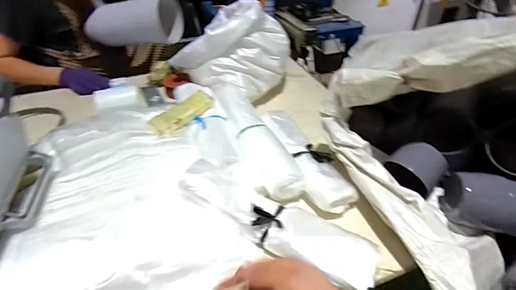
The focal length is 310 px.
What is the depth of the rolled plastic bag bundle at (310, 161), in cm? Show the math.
Edge pixels: (268, 111), (345, 212)
Real size ≈ 30.5 cm
Apparent size = √((345 − 268)² + (212 − 111)²) = 127 px
Depth = focal length × real size ÷ apparent size = 310 × 30.5 ÷ 127 = 74.4 cm
